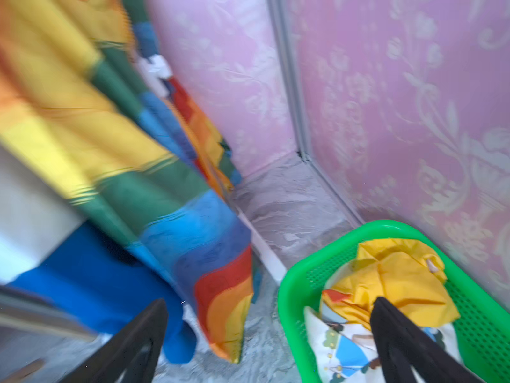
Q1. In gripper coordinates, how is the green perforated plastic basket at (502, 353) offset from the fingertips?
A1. 30.9 centimetres right, 21.9 centimetres down and 10.2 centimetres forward.

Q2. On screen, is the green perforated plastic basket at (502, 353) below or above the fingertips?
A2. Below.

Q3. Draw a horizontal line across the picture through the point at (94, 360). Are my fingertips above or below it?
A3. Above.

